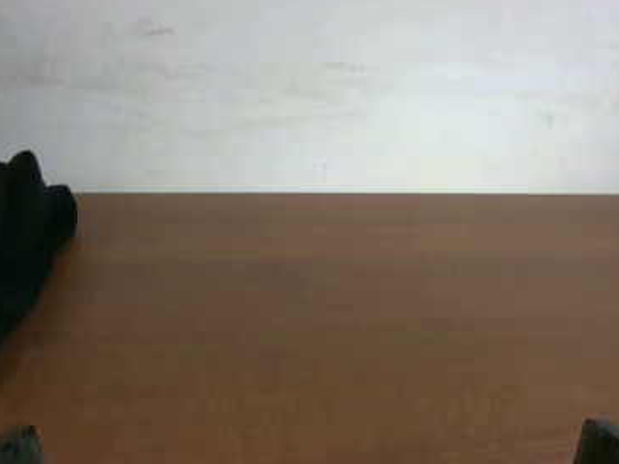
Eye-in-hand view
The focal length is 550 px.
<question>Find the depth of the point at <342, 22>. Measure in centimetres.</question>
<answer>55.9</answer>
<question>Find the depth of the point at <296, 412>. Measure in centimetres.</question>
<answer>33.0</answer>
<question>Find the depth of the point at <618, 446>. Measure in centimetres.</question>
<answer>8.1</answer>
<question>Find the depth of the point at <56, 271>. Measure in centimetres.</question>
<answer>44.6</answer>
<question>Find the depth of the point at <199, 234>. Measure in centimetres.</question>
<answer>52.2</answer>
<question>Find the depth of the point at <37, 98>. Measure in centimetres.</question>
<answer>54.2</answer>
